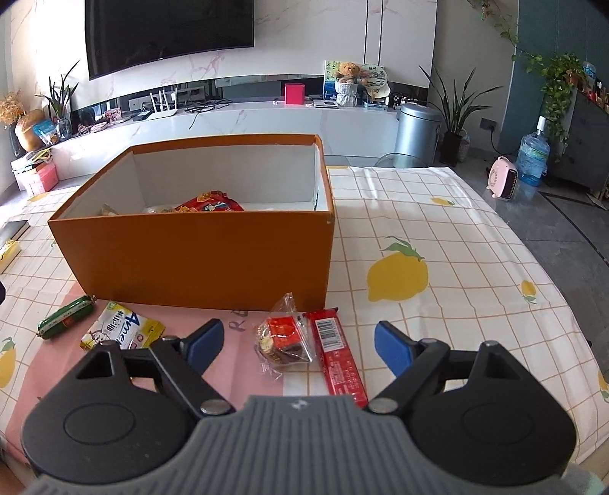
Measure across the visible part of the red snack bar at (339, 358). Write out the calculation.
Actual span ≈ 2.8 cm
Opposite edges: (320, 365), (351, 354)
Span in pixels = sqrt((351 - 320)^2 + (365 - 354)^2) = 33 px
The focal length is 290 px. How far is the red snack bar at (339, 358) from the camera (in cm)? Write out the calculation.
Distance = focal length * actual span / span in pixels = 290 * 2.8 / 33 = 24.6 cm
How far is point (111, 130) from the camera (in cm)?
143.3
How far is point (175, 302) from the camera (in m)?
0.277
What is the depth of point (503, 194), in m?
1.352
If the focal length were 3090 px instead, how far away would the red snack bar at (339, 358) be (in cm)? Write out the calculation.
Distance = focal length * actual span / span in pixels = 3090 * 2.8 / 33 = 262.2 cm
